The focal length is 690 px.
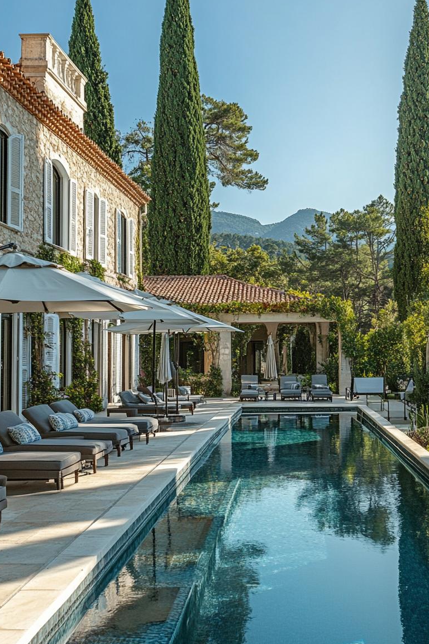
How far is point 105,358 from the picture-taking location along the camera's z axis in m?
20.1

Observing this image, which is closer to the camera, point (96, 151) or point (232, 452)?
point (232, 452)

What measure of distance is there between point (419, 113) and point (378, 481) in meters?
26.8

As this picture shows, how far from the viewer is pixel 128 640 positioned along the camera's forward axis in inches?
175

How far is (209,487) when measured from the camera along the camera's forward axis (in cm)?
956

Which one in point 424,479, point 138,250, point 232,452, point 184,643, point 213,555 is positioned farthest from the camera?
point 138,250

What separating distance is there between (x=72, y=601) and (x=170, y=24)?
114 ft

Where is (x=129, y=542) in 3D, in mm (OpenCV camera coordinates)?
(-798, 2078, 6452)

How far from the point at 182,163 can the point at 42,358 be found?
21680mm

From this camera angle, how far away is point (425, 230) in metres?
31.7

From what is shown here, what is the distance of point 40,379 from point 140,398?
3.28 metres

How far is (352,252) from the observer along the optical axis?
51736 millimetres

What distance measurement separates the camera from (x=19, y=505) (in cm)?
740

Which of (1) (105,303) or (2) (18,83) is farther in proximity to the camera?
(2) (18,83)

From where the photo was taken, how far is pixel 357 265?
51.5m

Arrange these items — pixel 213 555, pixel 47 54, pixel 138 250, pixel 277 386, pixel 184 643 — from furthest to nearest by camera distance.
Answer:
pixel 277 386
pixel 138 250
pixel 47 54
pixel 213 555
pixel 184 643

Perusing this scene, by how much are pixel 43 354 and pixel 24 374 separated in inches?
35.2

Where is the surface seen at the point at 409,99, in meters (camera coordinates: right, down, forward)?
(9.36, -10.67, 33.03)

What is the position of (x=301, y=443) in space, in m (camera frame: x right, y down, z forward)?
(1.83, 2.57, 14.43)

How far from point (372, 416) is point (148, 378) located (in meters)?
9.73

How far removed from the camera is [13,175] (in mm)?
13359

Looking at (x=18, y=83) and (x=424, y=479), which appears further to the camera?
(x=18, y=83)

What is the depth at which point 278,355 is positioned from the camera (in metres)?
35.0
